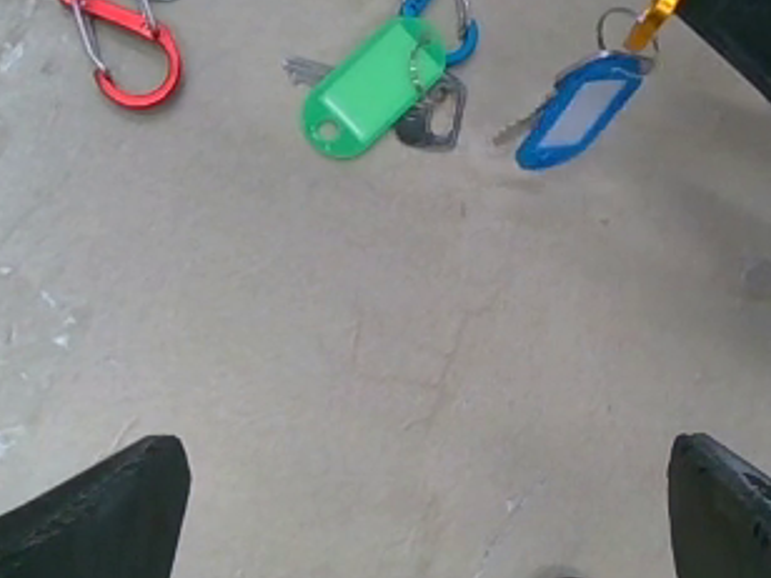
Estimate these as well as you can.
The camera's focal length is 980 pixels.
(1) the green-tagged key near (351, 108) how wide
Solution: The breadth of the green-tagged key near (351, 108) is about 2.1 cm.
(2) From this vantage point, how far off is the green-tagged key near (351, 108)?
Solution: Looking through the camera, the green-tagged key near (351, 108) is about 27.2 cm away.
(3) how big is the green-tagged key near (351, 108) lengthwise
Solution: From one end to the other, the green-tagged key near (351, 108) is roughly 4.9 cm.
